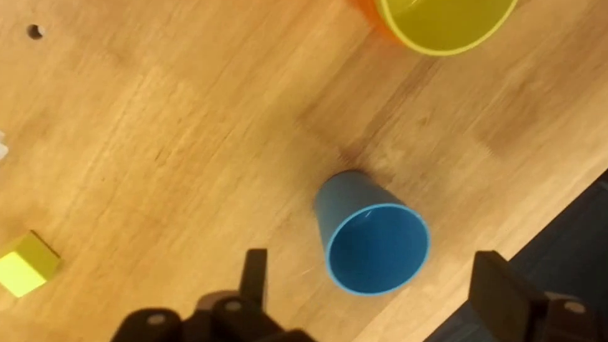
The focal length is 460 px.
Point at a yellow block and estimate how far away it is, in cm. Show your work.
Pixel: (23, 265)
Opposite edges: (10, 249), (42, 285)
Apparent size = sqrt((42 - 10)**2 + (285 - 249)**2) = 48 px
Real size ~ 3.6 cm
Distance = focal length * real size / apparent size = 460 * 3.6 / 48 = 34.5 cm
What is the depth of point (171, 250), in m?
0.393
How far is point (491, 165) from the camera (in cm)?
40.4
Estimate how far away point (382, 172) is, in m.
0.390
